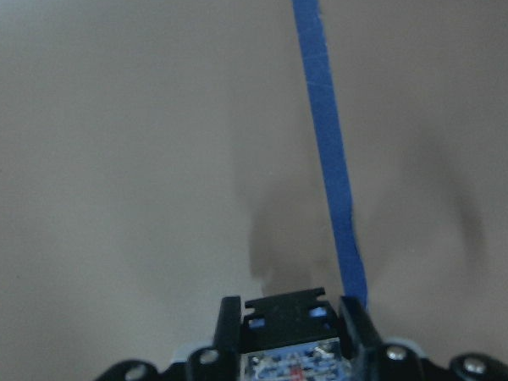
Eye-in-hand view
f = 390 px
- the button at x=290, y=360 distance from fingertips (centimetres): 2.5
